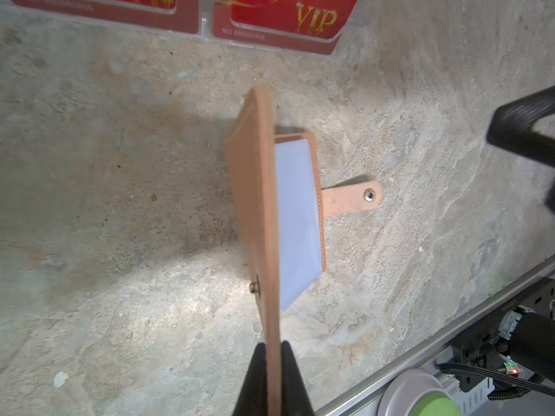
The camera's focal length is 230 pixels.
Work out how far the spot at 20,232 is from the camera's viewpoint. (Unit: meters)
0.122 meters
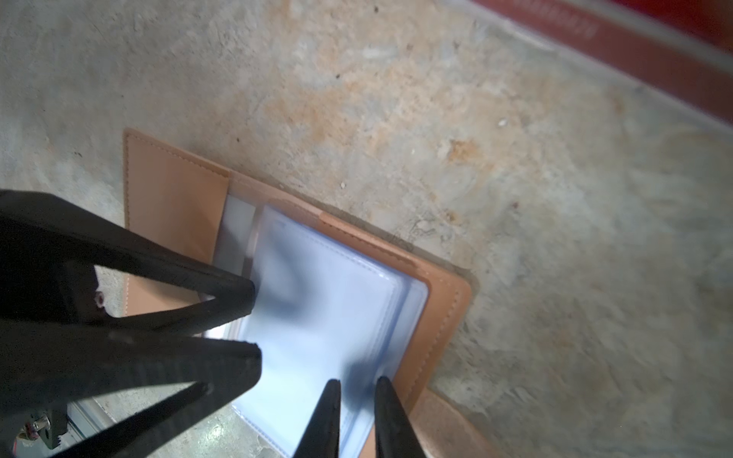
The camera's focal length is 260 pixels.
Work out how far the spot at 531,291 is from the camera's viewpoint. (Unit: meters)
0.077 meters
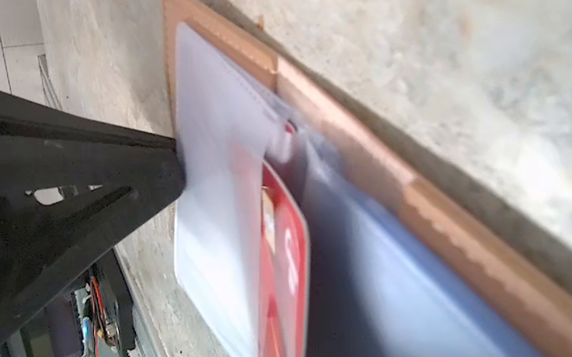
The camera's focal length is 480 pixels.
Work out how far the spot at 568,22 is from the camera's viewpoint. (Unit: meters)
0.052 meters
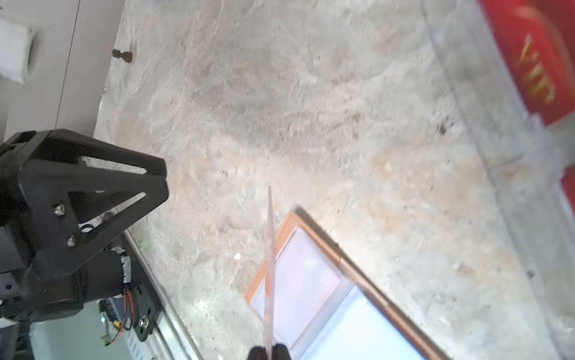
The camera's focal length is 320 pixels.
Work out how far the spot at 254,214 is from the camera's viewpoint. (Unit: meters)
0.315 meters
